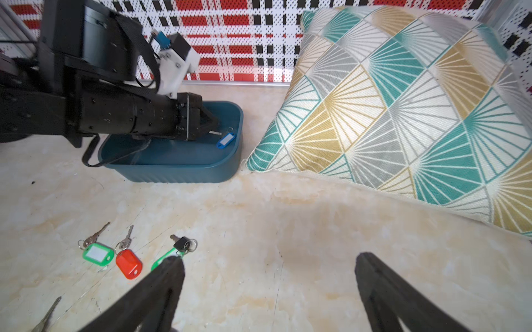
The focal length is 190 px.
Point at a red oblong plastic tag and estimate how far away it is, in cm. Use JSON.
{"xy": [130, 264], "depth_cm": 27.1}
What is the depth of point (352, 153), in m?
0.25
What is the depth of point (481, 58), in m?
0.26
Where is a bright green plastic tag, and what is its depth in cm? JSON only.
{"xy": [98, 254], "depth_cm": 28.3}
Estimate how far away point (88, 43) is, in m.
0.18
